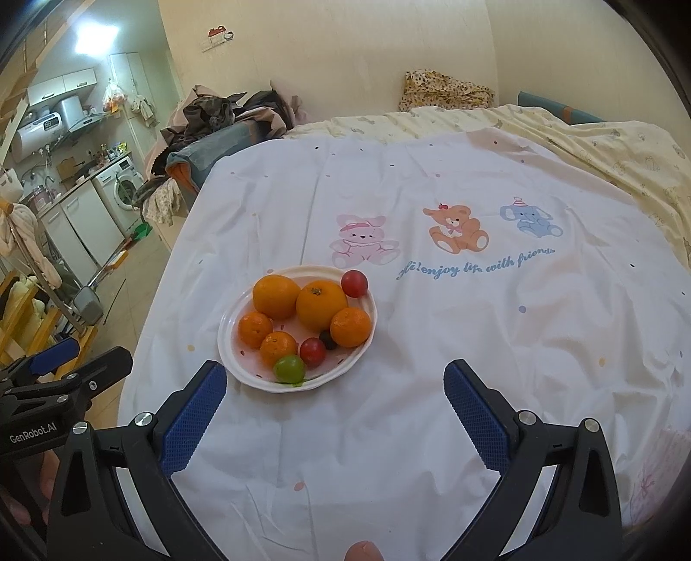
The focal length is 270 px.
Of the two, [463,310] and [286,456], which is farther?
[463,310]

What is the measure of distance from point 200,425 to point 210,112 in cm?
97.1

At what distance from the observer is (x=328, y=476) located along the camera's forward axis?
0.19 m

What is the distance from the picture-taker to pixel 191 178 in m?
0.50

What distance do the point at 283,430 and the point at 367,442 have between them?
0.08 m

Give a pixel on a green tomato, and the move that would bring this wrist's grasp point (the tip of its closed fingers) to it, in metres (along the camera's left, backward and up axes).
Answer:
(288, 368), offset (0.048, -0.126, -0.045)

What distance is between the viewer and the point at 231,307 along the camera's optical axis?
34.5 cm

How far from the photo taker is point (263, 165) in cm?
66.2

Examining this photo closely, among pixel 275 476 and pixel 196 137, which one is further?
pixel 196 137

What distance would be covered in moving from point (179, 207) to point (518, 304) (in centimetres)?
94.5

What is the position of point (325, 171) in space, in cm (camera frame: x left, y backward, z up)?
(2.4, -60.1, 27.9)

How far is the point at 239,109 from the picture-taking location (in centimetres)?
101.4

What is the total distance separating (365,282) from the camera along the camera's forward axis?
318 millimetres

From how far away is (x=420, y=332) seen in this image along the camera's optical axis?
281 millimetres

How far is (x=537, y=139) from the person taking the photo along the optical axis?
0.61 metres

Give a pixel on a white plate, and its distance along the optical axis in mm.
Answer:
(229, 319), 334 mm

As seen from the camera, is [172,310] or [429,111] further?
[429,111]

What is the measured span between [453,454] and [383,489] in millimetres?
65

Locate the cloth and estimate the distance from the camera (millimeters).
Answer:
(475, 324), 274 millimeters

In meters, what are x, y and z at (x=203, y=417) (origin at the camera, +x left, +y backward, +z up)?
(0.049, -0.082, -0.049)
